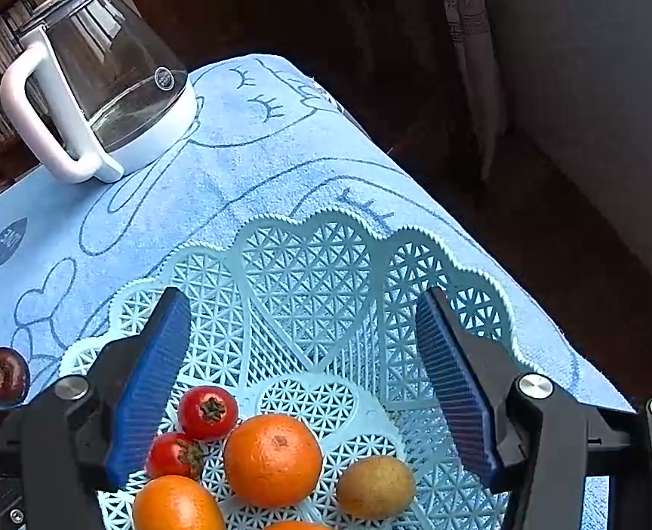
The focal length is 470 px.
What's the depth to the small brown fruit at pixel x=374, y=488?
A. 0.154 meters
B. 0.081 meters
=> A.
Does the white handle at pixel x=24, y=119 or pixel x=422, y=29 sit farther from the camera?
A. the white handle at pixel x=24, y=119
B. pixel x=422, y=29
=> B.
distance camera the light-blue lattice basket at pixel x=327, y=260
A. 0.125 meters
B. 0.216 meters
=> B.
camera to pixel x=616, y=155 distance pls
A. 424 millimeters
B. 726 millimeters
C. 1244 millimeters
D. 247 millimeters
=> B.
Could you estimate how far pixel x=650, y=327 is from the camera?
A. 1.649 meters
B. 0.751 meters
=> B.
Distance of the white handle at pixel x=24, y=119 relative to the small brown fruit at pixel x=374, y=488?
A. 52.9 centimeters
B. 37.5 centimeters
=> B.
